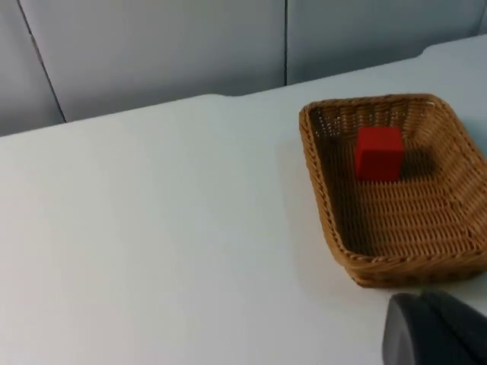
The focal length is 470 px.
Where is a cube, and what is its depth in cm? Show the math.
Pixel: (378, 153)
Endpoints: (379, 127), (379, 181)
Apparent span = 181 - 127 = 54 px
True span ≈ 7.0 cm
Distance from the camera = focal length · true span / apparent span = 470 · 7.0 / 54 = 60.9 cm
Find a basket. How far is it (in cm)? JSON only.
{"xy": [328, 198], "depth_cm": 51.8}
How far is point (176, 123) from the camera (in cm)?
76.2
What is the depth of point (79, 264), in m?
0.552
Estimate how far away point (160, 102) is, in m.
0.838
